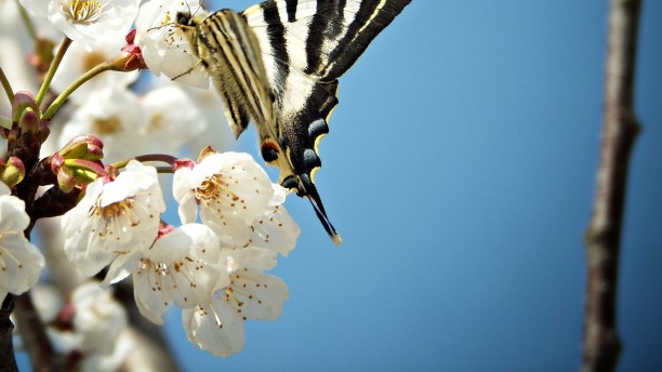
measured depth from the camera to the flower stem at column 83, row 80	20.9 cm
